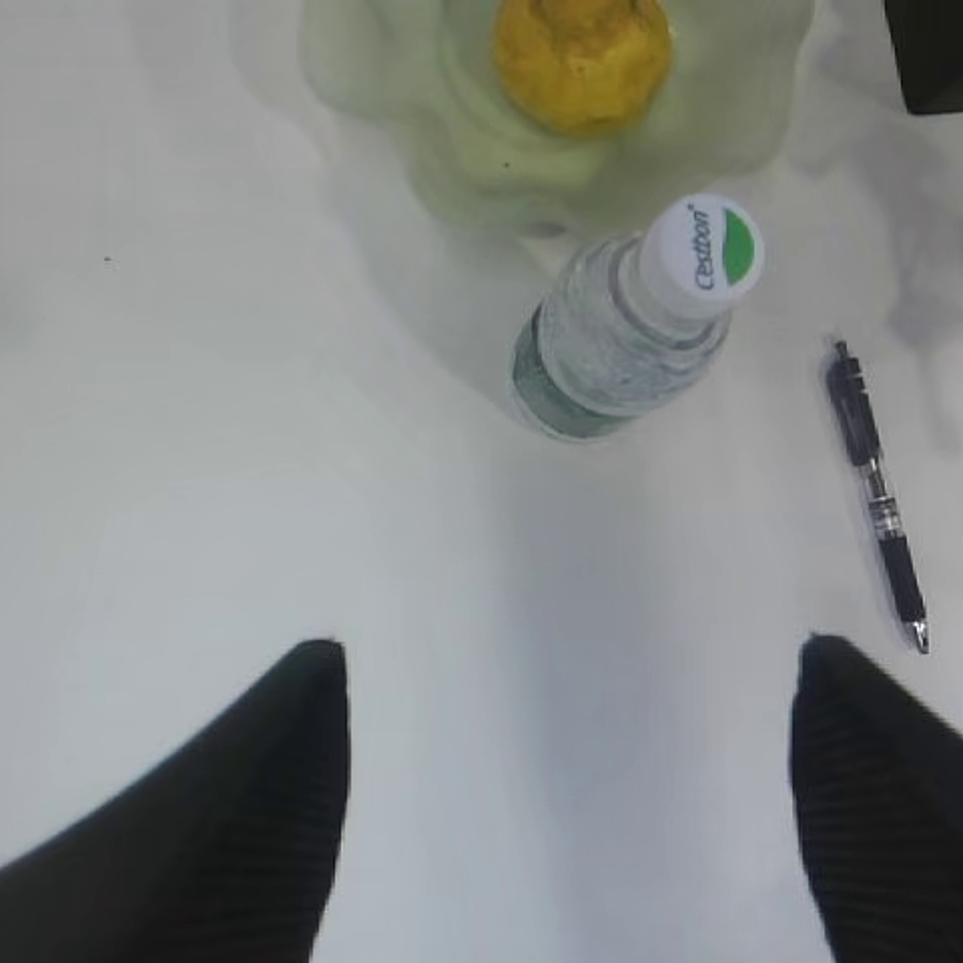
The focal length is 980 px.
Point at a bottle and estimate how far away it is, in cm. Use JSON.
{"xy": [634, 332], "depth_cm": 29.6}
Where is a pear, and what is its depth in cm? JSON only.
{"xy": [580, 51], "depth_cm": 39.3}
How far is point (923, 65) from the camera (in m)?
0.47
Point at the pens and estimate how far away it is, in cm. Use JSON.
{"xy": [875, 492], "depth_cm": 45.6}
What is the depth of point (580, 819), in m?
0.41
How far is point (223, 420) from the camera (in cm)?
40.5
